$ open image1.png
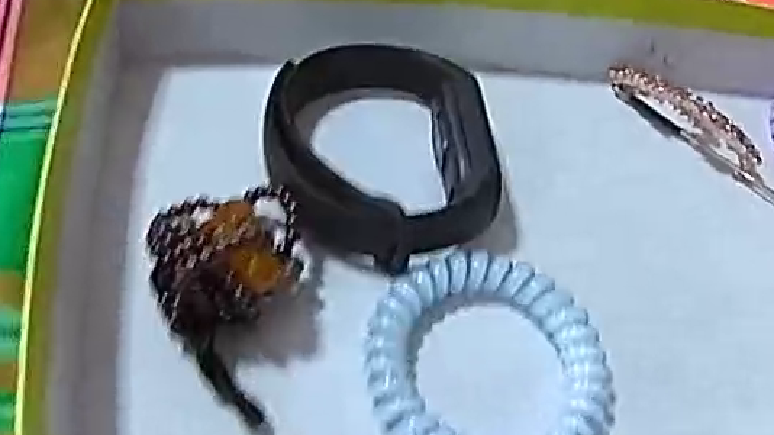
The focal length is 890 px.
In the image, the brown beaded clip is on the right.
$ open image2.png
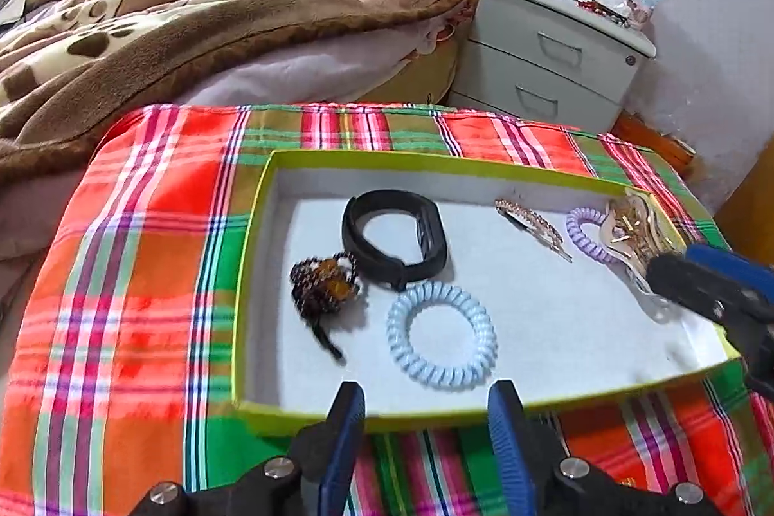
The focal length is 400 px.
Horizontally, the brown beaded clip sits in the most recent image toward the right.
